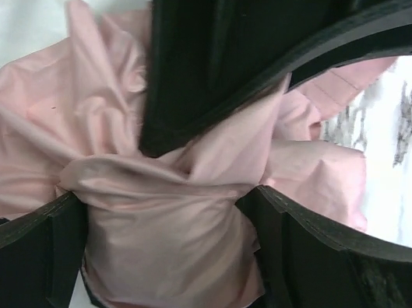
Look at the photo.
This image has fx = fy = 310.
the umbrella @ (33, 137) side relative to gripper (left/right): left
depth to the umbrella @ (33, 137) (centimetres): 11
